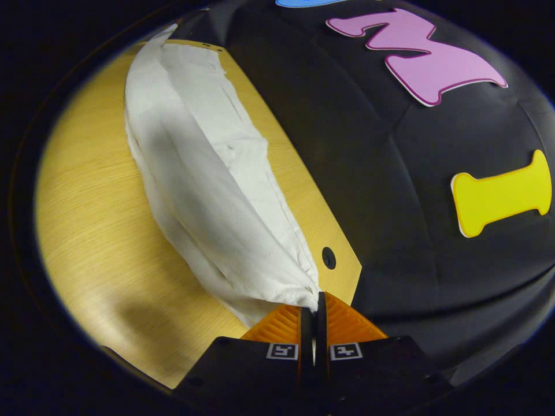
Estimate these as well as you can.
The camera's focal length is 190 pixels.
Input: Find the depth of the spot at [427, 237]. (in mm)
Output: I'd say 309mm.
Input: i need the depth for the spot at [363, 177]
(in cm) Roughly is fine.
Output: Its depth is about 36cm.
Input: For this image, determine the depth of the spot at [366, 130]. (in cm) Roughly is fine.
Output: Somewhere near 30cm.
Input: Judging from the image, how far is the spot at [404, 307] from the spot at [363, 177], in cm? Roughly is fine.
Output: Somewhere around 43cm.
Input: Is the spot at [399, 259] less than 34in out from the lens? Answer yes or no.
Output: yes
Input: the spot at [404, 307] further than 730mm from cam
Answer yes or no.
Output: no
